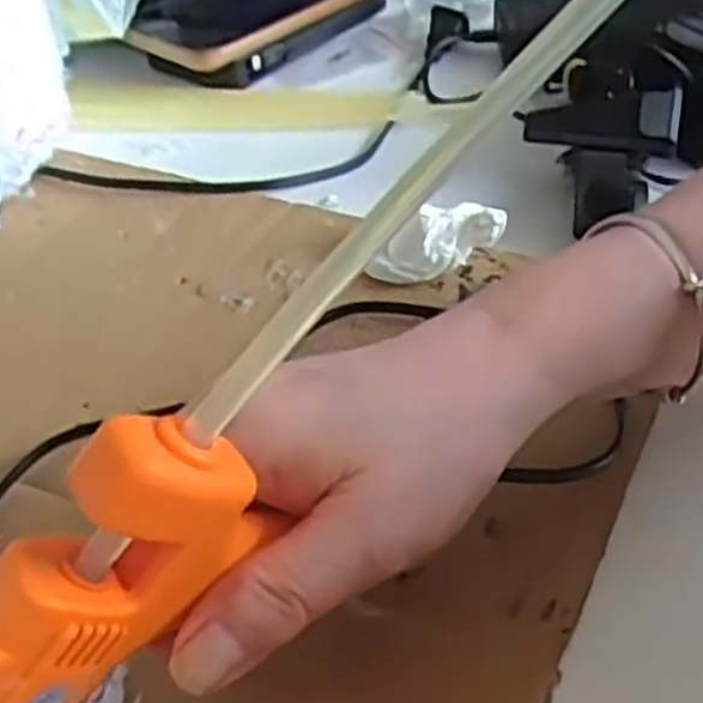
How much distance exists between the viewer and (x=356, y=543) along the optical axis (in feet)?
0.729

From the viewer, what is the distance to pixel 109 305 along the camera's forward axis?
42.6 centimetres

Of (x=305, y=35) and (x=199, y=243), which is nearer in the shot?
(x=199, y=243)

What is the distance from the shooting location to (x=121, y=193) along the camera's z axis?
0.487 m

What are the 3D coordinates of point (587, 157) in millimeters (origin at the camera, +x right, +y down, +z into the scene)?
(114, -94, 445)

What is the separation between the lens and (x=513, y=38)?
0.571 m

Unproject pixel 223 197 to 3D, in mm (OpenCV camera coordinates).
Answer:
(-61, -76, 486)

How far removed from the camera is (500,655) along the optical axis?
0.277 m

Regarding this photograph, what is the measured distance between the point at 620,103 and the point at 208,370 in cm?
23.4

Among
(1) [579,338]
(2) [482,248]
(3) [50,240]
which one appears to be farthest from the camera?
(3) [50,240]

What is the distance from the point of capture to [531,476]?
0.287 m

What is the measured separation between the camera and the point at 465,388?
0.799ft

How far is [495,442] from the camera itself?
9.61 inches

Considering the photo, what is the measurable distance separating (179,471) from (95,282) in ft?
0.852

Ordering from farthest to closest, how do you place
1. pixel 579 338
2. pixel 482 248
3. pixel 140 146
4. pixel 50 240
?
pixel 140 146, pixel 50 240, pixel 482 248, pixel 579 338

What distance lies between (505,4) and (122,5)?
23.9 cm

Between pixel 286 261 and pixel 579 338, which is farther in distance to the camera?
pixel 286 261

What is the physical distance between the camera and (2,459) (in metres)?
0.364

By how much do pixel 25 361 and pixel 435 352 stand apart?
219mm

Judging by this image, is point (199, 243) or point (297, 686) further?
point (199, 243)

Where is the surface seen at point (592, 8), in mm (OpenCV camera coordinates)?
(47, -66, 178)

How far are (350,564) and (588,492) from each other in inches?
4.65

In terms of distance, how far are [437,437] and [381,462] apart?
0.017 m
